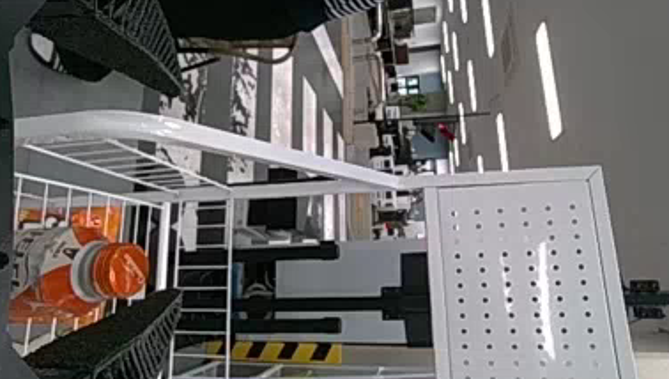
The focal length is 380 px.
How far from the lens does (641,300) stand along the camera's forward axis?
1.144m

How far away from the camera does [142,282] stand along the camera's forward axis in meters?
0.278

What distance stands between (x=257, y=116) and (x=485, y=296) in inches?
121.00

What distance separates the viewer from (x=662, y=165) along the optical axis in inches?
93.28

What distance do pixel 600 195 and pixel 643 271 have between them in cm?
282.2

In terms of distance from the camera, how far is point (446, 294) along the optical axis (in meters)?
0.422

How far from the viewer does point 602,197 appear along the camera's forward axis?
40.9 cm

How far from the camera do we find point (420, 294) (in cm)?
130.9

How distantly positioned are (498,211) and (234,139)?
0.298 metres

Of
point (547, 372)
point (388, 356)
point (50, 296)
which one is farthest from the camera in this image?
point (388, 356)

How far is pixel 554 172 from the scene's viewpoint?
0.423 meters

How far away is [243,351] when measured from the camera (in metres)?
2.104

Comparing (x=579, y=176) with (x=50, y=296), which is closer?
(x=50, y=296)

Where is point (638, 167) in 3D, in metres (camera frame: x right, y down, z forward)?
(2.080, -0.152, 2.600)

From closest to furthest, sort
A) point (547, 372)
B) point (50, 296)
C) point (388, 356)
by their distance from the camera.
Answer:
point (50, 296)
point (547, 372)
point (388, 356)

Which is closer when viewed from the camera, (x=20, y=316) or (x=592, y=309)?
(x=20, y=316)

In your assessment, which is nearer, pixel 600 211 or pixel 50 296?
pixel 50 296

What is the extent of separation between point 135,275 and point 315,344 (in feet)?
6.405

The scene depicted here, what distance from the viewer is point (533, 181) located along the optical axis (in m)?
0.426

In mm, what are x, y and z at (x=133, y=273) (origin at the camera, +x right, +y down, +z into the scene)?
(-143, 60, 271)

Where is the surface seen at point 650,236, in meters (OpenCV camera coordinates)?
(2.063, 0.306, 2.474)

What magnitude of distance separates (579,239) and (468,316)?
144mm

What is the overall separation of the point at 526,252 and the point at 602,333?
0.106 m
